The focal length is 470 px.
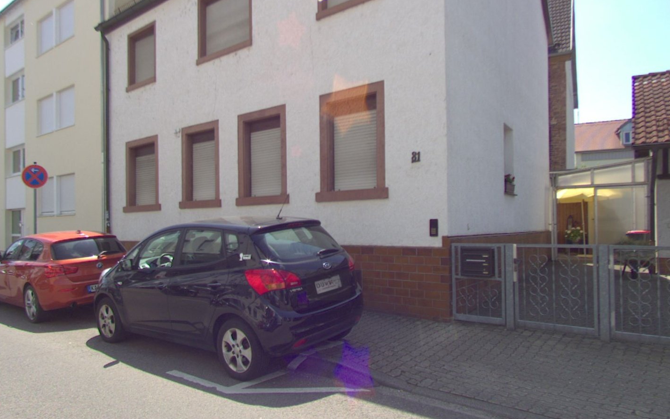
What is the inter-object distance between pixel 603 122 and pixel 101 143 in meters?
46.0

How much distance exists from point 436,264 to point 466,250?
0.49 meters

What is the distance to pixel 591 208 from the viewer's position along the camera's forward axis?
1653cm

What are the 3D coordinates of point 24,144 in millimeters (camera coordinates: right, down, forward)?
(-11576, -2359, 16623)

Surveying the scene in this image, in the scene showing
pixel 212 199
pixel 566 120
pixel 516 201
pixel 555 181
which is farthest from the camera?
pixel 566 120

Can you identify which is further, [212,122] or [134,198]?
[134,198]

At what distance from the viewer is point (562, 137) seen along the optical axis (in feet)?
67.8

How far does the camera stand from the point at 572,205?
17.7 metres

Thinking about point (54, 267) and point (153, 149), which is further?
point (153, 149)

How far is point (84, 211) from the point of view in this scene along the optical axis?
13668mm

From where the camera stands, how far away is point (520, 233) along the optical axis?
11.0 meters

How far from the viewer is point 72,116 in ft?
47.6

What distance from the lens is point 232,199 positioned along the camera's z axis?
962 centimetres

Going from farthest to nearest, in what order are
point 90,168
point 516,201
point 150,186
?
point 90,168
point 150,186
point 516,201

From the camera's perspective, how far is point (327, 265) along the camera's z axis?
16.3 feet

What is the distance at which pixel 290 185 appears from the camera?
8722mm

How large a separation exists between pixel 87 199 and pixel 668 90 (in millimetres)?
16190

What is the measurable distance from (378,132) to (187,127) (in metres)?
5.00

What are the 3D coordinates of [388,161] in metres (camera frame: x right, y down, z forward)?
(0.83, -0.74, 7.53)

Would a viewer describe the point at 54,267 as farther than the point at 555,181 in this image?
No

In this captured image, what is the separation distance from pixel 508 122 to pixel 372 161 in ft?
13.7

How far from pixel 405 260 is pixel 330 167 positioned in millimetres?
2141

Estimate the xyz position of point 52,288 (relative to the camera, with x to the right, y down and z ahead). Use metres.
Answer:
(-4.47, 1.21, 7.07)
